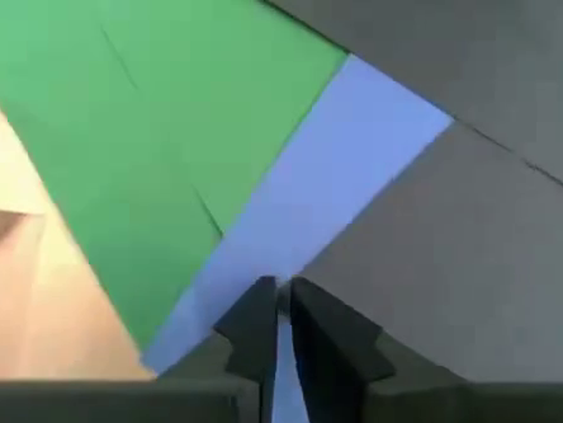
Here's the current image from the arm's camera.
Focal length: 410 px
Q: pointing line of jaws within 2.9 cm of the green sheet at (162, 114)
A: No
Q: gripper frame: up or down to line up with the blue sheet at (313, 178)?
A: up
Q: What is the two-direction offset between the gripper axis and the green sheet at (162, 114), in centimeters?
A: left: 3.7, then up: 4.5
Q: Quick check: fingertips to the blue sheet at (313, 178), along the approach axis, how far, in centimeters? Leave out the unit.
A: 3.0
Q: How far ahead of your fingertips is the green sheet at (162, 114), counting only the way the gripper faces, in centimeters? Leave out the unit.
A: 3.0
